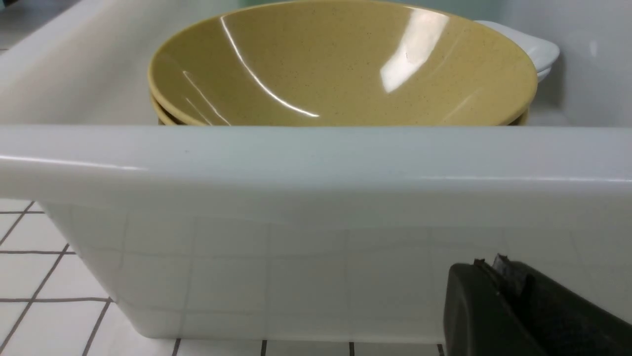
Give me the range from the camera to point (179, 154). Report lengths in centimetres. Answer: approx. 13.5 centimeters
does the camera sit more than 40 centimeters from point (69, 104)
(Y/N) Answer: N
I need to know which is nearer the camera, point (410, 225) or point (323, 45). Answer: point (410, 225)
distance point (104, 216) and point (323, 45)
Report lengths in centimetres. Answer: approx. 22.8 centimeters
Report the depth value at point (157, 322). Report lengths in centimetres. Answer: approx. 24.4 centimeters
camera to point (241, 49) distance pls
Report lengths in centimetres. Answer: approx. 32.3 centimeters
the depth at point (104, 216) in centimetres? Answer: approx. 17.7 centimeters
